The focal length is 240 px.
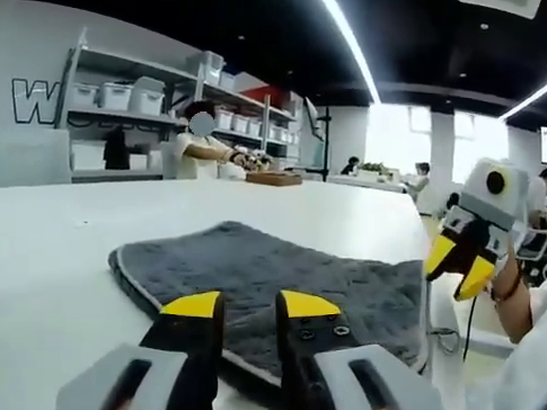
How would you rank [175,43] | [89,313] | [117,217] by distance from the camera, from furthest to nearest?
[175,43] > [117,217] > [89,313]

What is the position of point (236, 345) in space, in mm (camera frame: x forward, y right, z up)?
(132, -21, -90)

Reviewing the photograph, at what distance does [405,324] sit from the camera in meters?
0.157

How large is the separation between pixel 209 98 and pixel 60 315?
3451 mm

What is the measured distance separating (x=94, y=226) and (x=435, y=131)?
6.052 m

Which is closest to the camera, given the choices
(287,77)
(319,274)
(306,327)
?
(306,327)

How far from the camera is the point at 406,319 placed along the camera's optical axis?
0.539 ft

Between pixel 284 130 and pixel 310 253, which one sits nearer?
pixel 310 253

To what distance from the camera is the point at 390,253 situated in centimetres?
39.0

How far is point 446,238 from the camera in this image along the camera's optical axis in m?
0.172

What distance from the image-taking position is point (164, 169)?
181.5 centimetres

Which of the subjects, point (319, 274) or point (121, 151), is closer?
point (319, 274)

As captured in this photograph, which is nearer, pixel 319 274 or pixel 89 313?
pixel 89 313

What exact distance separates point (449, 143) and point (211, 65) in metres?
5.238

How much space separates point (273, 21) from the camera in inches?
93.46

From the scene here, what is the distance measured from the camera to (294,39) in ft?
9.269

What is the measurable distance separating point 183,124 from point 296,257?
97.33 inches

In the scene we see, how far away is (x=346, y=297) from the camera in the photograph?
0.206 m

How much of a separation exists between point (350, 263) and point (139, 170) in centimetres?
234.2

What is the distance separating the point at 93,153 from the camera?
1.726 meters

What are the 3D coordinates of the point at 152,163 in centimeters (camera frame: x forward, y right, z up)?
(231.8, -129.8, 43.6)

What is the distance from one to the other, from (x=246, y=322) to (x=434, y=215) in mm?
5925

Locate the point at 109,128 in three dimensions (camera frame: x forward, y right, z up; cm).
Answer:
(211.2, -181.4, 83.6)
